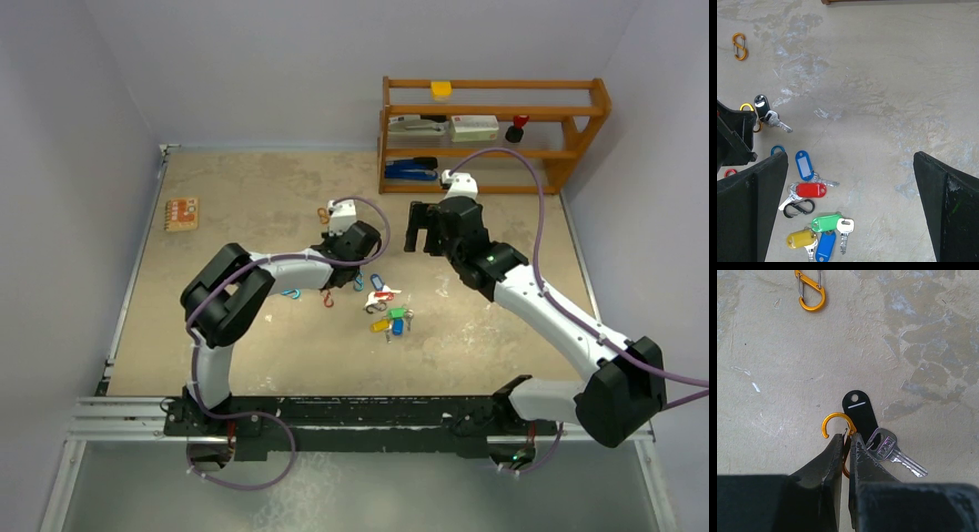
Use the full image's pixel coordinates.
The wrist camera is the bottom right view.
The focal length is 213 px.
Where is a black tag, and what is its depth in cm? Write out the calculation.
Position in the image: (860, 409)
Edge pixels: (848, 392), (873, 430)
Span in the image = √((873 − 848)² + (430 − 392)²) = 45 px
Actual span ≈ 3.7 cm
Depth = focal length × actual span ÷ span in the image = 213 × 3.7 ÷ 45 = 17.5 cm
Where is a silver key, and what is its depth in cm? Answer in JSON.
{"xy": [894, 454], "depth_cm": 16.6}
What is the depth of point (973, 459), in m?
0.167
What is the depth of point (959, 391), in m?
0.172
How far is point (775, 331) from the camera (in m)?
0.177
